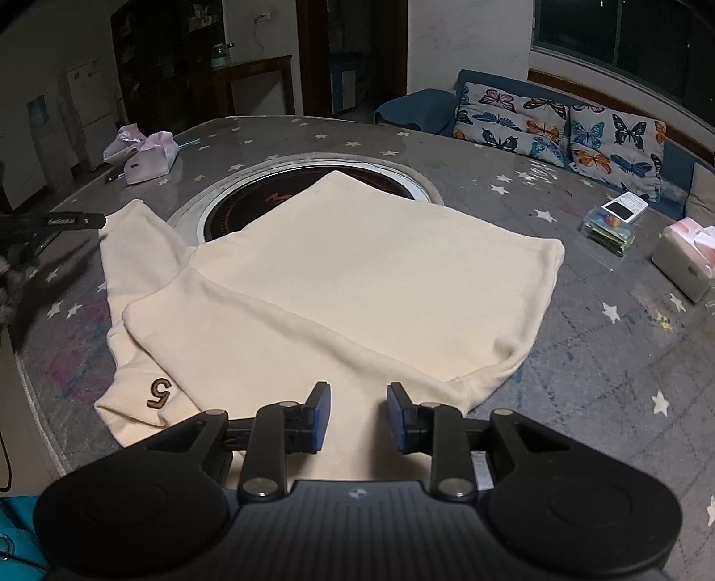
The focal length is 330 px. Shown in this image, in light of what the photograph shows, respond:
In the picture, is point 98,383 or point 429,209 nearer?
point 98,383

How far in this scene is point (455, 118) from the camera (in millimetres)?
1547

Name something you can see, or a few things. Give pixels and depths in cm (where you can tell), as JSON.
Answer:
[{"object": "small clear case", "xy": [617, 219]}, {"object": "cream sweatshirt", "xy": [349, 286], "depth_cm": 24.7}, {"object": "round grey star-patterned table", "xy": [603, 358], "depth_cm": 19.8}, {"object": "tissue box", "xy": [684, 264]}, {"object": "dark inset hob", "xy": [250, 206], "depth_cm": 36.4}]

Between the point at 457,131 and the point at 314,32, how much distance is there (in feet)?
4.88

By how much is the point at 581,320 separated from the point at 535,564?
0.809 ft

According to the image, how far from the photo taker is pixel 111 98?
2.65 m

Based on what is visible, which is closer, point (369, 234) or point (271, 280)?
point (271, 280)

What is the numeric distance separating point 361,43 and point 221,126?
11.766 feet

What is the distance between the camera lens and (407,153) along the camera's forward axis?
0.46 m

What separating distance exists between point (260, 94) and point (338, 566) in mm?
2966

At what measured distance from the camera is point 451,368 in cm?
19.2

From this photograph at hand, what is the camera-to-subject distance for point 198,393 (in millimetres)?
171

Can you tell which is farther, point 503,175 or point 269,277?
point 503,175

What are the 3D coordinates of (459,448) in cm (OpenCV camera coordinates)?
(2.4, 3.3, 7.0)

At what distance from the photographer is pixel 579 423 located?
165 mm

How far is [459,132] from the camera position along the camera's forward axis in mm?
1469

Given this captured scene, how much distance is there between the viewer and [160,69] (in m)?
2.50

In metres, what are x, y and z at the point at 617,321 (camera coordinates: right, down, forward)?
(0.225, 0.010, 0.222)
